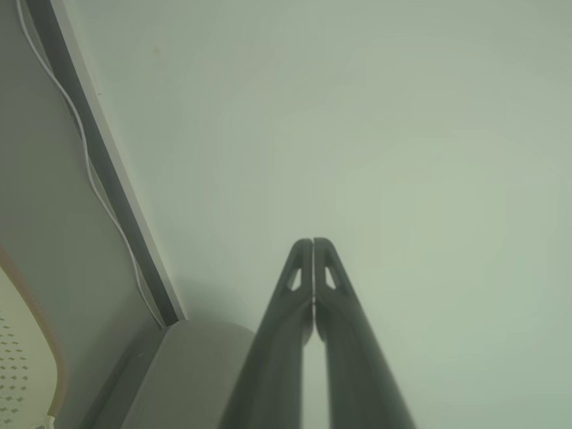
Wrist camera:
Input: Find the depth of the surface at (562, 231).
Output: Roughly 0.644 metres.
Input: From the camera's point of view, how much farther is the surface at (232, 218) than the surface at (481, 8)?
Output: Around 0.276 metres deeper.
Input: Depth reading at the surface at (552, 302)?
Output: I'd say 0.735 metres.
